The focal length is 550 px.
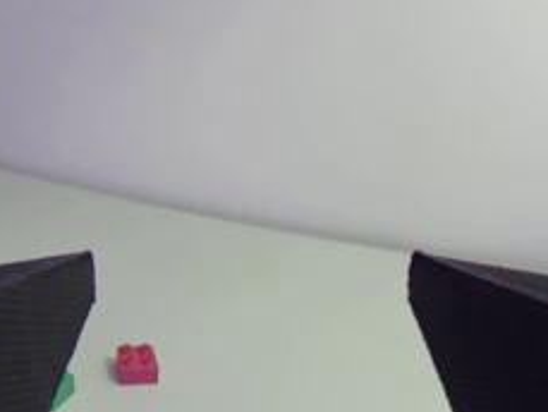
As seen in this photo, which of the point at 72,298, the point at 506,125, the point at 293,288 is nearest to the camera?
the point at 72,298

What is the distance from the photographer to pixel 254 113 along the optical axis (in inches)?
30.18

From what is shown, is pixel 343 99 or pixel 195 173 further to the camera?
pixel 195 173

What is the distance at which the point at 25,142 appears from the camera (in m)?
0.850

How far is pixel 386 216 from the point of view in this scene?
0.781m

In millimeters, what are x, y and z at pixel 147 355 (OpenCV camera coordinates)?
(-102, 124, 427)

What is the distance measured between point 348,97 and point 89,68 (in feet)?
1.297

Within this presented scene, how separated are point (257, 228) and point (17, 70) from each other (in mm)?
471

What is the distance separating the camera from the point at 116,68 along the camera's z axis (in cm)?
78.0

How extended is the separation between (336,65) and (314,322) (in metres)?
0.354

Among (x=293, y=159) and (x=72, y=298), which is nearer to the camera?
(x=72, y=298)

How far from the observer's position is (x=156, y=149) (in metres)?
0.810

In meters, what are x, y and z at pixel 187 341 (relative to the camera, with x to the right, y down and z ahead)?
(-0.079, 0.128, 0.499)

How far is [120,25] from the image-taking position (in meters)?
0.757

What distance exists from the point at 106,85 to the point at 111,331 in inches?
17.30

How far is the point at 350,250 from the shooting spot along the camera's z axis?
0.760 meters

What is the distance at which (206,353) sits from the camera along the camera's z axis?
0.485m

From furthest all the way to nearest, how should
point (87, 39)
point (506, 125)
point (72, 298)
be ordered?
point (87, 39)
point (506, 125)
point (72, 298)

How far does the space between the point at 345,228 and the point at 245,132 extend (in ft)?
0.665

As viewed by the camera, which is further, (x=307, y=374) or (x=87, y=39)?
(x=87, y=39)

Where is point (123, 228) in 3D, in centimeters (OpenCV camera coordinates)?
(-20.2, 3.4, 71.8)

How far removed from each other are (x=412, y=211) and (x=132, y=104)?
44.4 centimetres

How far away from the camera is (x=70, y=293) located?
0.101 m
